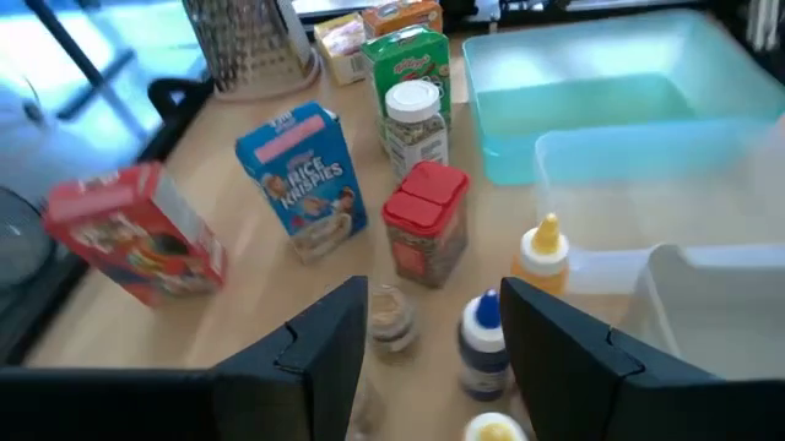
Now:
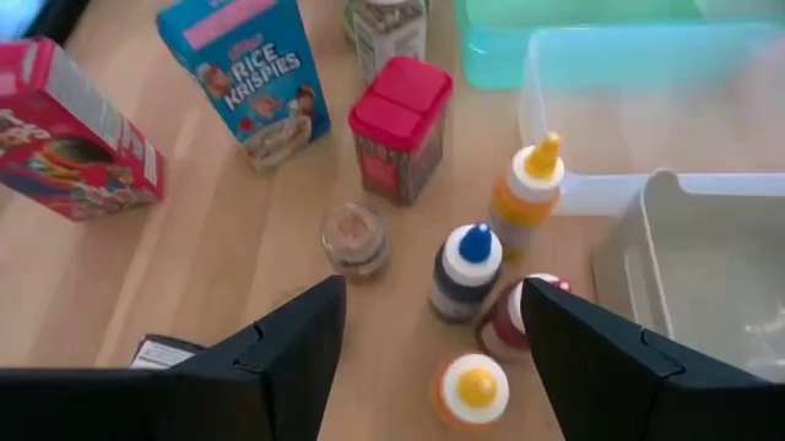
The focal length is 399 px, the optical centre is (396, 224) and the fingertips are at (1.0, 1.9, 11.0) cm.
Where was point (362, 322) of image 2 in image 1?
[395, 400]
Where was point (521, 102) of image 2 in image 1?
[535, 193]
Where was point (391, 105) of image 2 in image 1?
[417, 200]
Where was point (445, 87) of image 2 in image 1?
[463, 183]
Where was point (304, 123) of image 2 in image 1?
[345, 218]
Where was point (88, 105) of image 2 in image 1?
[178, 210]
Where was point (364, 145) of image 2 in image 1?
[395, 235]
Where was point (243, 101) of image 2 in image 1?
[296, 202]
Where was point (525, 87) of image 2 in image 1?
[537, 181]
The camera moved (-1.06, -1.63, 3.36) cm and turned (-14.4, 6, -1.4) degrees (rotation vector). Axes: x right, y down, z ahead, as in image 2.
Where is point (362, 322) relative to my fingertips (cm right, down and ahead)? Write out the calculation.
In image 1: (395, 400)
Lens distortion: small
Corrected for the turn = (395, 400) rotated by (14.4, -6, 1.4) degrees = (352, 290)
Shift in y = 290 - 322 = -32 px
Pixels from centre = 290 - 224 = 66 px
Depth = (focal length * move down - pixels from centre * move ahead) / shift = (399 * (-1.63) - 66 * 3.36) / (-32) = (-650.37 - 221.76) / (-32) = -872.13 / (-32) = 27.3 cm
Right of the camera = (x - centre x) * depth / focal length = (362 - 396) * 27.3 / 399 = -2.3 cm
Down from the camera = (y - centre y) * depth / focal length = (322 - 224) * 27.3 / 399 = 6.7 cm
Offset = (right, down, depth) - fingertips = (-2.3, 6.7, 27.3) - (1.0, 1.9, 11.0) = (-3.3, 4.8, 16.3) cm
Between the fingers? no
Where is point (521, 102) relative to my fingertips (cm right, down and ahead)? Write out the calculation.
In image 1: (535, 193)
Lens distortion: small
Corrected for the turn = (535, 193) rotated by (14.4, -6, 1.4) degrees = (497, 94)
Shift in x = 497 - 521 = -24 px
Pixels from centre = 497 - 396 = 101 px
Depth = (focal length * move right - pixels from centre * move ahead) / shift = (399 * (-1.06) - 101 * 3.36) / (-24) = (-422.94 - 339.36) / (-24) = -762.3 / (-24) = 31.8 cm
Right of the camera ≈ 10.1 cm
Down from the camera ≈ -9.9 cm
Offset = (right, down, depth) - fingertips = (10.1, -9.9, 31.8) - (1.0, 1.9, 11.0) = (9.1, -11.8, 20.8) cm
Between the fingers? no
